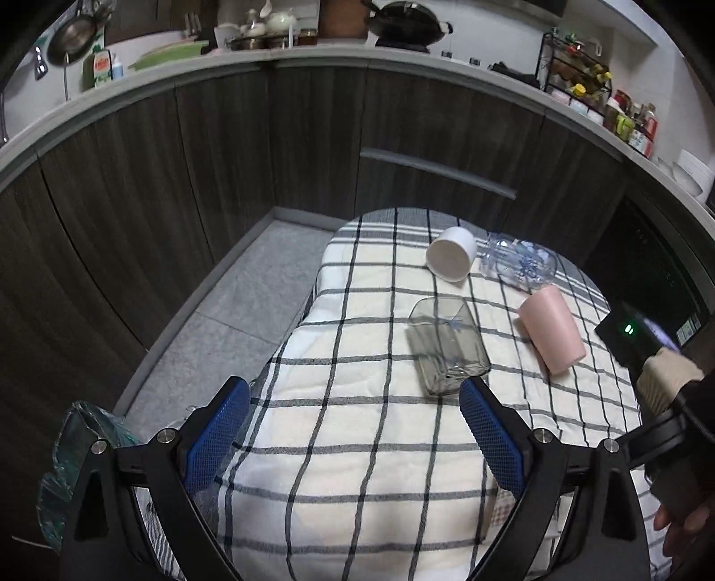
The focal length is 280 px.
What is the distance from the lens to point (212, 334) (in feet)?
2.829

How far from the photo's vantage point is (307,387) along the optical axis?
10.64 inches

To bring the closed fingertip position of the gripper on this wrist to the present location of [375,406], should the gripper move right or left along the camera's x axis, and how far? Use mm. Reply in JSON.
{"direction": "right", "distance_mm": 21}

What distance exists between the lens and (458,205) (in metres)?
0.935

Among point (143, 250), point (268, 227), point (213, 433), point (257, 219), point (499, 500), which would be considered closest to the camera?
point (213, 433)

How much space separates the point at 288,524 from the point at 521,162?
1.076 m

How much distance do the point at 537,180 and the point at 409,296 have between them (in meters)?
0.809

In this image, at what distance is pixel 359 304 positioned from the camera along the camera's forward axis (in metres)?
0.349

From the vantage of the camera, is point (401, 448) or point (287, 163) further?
point (287, 163)

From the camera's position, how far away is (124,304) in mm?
539

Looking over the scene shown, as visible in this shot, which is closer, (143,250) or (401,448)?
(401,448)

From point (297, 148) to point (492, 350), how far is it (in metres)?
1.018

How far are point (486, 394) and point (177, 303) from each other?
0.935 m

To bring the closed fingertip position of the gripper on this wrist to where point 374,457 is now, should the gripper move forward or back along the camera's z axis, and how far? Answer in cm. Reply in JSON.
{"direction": "forward", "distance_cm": 9.8}

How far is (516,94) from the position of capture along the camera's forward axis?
55.7 centimetres

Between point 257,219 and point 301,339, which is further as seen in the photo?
point 257,219

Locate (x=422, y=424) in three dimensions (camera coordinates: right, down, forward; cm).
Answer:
(6.9, 12.4, 25.2)

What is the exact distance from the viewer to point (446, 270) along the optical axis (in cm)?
38.3

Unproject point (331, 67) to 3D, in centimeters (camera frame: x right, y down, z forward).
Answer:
(-7.8, -80.3, 67.7)

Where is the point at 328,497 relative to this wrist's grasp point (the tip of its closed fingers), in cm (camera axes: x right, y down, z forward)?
(-2.3, 13.8, 6.8)

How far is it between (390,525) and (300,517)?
0.261ft

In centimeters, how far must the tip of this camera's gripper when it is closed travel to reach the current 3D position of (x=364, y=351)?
17.5

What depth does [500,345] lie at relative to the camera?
0.326m

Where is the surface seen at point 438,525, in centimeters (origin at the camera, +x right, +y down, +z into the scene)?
(7.7, 20.6, 18.2)

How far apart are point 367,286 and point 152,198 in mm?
625

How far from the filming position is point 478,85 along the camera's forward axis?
58.9cm

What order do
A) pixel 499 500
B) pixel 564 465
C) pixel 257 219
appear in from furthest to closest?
1. pixel 257 219
2. pixel 499 500
3. pixel 564 465
